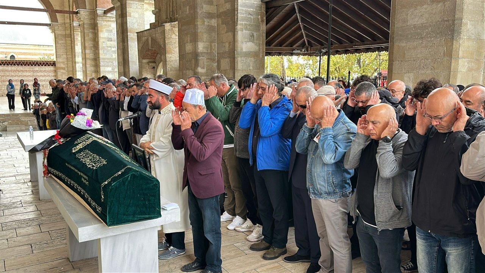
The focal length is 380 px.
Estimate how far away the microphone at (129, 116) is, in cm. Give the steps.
Opposite edges: (117, 120), (141, 113)
True size across the view ~ 33.0 cm
Size in the image = sqrt((141 - 117)**2 + (120 - 113)**2) = 25 px
Depth = focal length * true size / size in the image = 380 * 33.0 / 25 = 501.6 cm
